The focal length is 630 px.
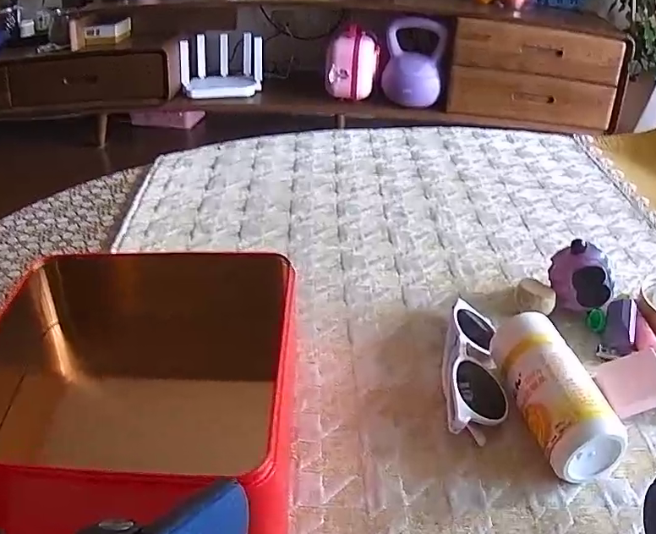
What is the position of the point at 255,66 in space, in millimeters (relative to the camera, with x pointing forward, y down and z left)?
(1901, -619, 239)

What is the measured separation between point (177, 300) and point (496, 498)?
0.239 meters

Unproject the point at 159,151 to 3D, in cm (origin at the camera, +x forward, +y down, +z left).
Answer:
(192.7, -36.2, 53.5)

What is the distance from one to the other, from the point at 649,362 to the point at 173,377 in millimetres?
305

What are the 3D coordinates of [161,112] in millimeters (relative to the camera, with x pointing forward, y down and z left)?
(1874, -474, 523)

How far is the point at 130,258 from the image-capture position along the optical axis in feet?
1.321

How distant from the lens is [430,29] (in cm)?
170.6

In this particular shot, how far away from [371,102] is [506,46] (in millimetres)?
421

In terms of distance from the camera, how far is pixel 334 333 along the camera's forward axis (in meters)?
0.428

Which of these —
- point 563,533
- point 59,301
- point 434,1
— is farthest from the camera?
point 434,1

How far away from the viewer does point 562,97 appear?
1697 mm

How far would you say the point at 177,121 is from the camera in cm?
205.2

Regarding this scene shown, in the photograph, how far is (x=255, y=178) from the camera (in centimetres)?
63.5

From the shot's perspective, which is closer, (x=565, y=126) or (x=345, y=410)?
(x=345, y=410)

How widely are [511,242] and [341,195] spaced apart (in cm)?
16.9

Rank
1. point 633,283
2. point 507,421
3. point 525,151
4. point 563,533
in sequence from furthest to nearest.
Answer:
point 525,151 > point 633,283 > point 507,421 > point 563,533

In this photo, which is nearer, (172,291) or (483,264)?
(172,291)

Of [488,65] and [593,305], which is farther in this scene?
[488,65]

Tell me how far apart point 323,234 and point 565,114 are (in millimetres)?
1424

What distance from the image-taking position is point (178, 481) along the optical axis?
0.814 feet

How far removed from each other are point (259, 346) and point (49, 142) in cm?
192.0

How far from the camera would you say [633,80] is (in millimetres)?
1649

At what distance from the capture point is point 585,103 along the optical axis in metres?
1.695
